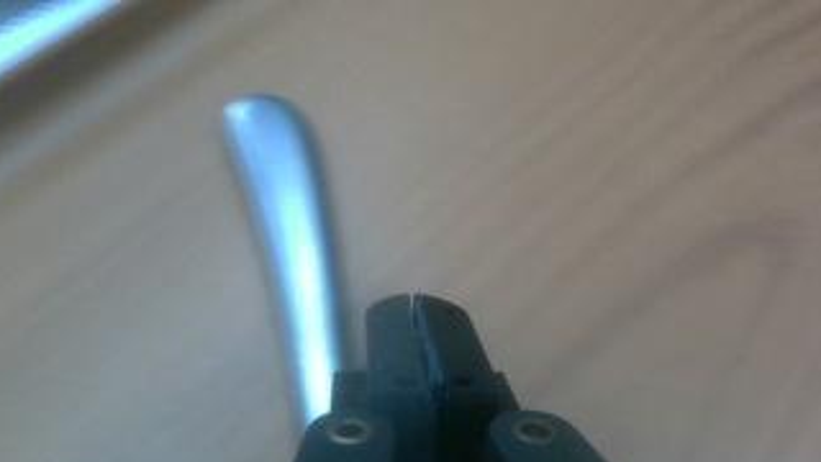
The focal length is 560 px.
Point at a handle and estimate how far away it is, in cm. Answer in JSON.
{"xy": [280, 216], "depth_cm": 12.3}
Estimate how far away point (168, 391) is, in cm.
10.9
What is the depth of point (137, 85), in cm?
12.8
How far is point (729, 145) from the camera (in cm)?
14.4
